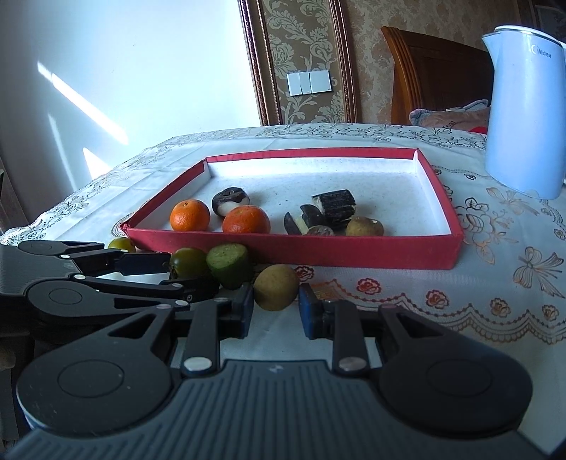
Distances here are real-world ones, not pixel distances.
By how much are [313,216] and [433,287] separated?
10.9 cm

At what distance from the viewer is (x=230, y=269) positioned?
7.46 inches

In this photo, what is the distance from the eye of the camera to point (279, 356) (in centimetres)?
14.6

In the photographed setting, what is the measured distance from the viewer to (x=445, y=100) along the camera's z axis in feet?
3.304

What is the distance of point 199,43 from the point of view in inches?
30.82

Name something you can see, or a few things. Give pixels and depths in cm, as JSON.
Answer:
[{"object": "yellow-brown fruit", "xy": [276, 287], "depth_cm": 13.7}]

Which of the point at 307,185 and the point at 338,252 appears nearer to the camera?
the point at 338,252

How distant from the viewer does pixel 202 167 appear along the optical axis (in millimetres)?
390

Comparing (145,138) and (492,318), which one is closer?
(492,318)

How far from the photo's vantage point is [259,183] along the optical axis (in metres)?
0.358

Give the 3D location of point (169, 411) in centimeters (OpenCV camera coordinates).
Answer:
(-2.1, 3.7, 3.9)

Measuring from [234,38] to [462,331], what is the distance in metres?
1.037

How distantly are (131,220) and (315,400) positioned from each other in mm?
287

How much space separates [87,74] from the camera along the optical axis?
71.9cm

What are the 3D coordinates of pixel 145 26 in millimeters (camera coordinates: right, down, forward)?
(-494, -752, 699)

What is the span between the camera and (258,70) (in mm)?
842

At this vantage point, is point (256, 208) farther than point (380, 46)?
No

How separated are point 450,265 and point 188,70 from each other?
1007mm
